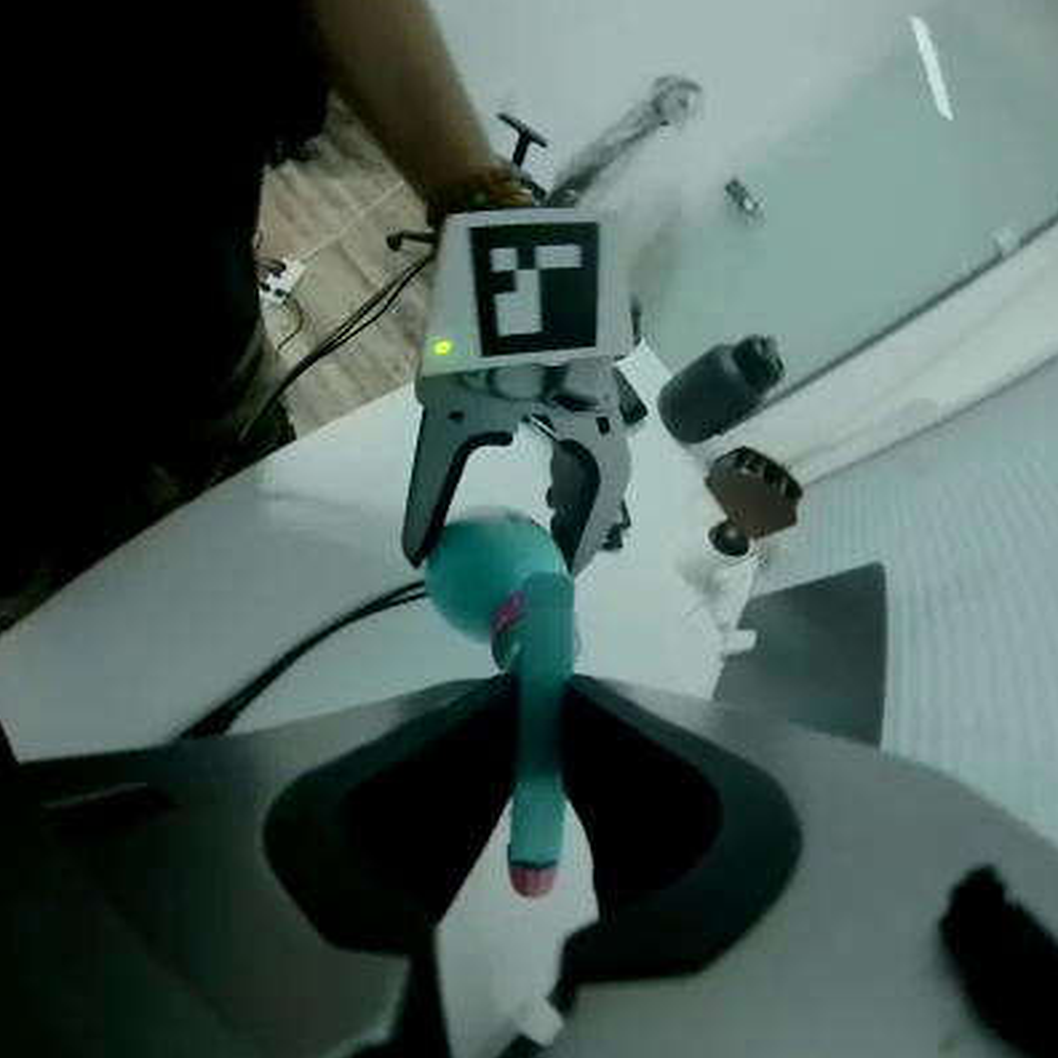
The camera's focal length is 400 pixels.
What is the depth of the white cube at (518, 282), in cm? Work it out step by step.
True size ≈ 6.6 cm
Opposite edges: (512, 208), (526, 365)
Size in pixels = √((526 - 512)² + (365 - 208)²) = 158 px
Depth = focal length × true size / size in pixels = 400 × 6.6 / 158 = 16.7 cm
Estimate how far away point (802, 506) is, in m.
0.80
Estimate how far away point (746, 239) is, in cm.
144.5
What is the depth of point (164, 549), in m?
0.28
